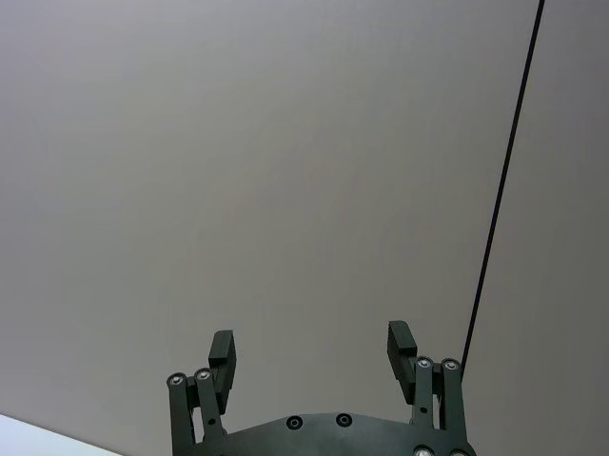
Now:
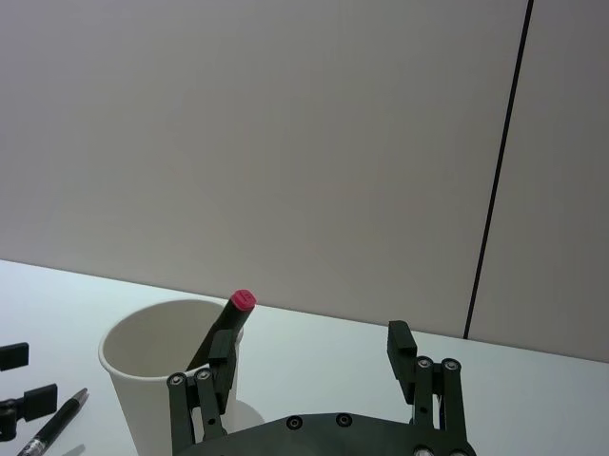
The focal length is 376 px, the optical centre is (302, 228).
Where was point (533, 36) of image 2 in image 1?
[496, 270]
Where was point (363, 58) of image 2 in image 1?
[341, 256]
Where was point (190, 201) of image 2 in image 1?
[146, 355]
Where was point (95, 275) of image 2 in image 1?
[18, 413]
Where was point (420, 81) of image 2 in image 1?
[392, 287]
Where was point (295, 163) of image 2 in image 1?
[261, 339]
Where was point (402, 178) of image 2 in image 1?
[367, 372]
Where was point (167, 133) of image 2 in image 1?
[136, 284]
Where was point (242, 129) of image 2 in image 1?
[213, 296]
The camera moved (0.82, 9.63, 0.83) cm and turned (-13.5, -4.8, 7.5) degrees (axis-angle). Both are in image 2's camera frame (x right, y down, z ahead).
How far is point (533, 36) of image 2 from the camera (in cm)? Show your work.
Same point in image 1: (496, 270)
Lens distortion: small
Without the rotation = (496, 270) rotated by (13.5, 4.8, -7.5) degrees = (538, 152)
Parallax in y = 152 - 36 = 116 px
Pixels from centre = 152 - 228 = -76 px
Depth = (focal length × move down - pixels from centre × move ahead) / parallax = (376 × 9.63 - (-76) × 0.83) / 116 = (3620.88 - (-63.08)) / 116 = 3683.96 / 116 = 31.8 cm
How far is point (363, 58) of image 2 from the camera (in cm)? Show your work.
Same point in image 1: (341, 256)
Lens distortion: small
Without the rotation = (341, 256) rotated by (13.5, 4.8, -7.5) degrees = (371, 159)
Parallax in y = 159 - 58 = 101 px
Pixels from centre = 159 - 228 = -69 px
Depth = (focal length × move down - pixels from centre × move ahead) / parallax = (376 × 9.63 - (-69) × 0.83) / 101 = (3620.88 - (-57.27)) / 101 = 3678.15 / 101 = 36.4 cm
